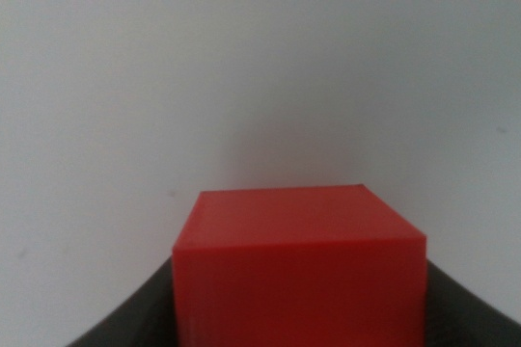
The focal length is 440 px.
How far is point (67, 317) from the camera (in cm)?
15.9
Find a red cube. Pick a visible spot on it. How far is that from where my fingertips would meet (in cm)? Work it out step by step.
Where the fingertips would meet: at (300, 280), depth ≈ 11.9 cm
Red cube: at (299, 263), depth ≈ 8.9 cm
Ahead = object depth - fingertip depth = 8.9 - 11.9 = -3.0 cm
Right of the fingertips ≈ -0.1 cm
Down from the fingertips ≈ -1.1 cm
Total distance = sqrt(ahead^2 + right^2 + down^2) = sqrt((-3.0)^2 + (-0.1)^2 + (-1.1)^2) = 3.2 cm
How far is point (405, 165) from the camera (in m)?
0.160
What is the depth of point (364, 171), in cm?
15.9
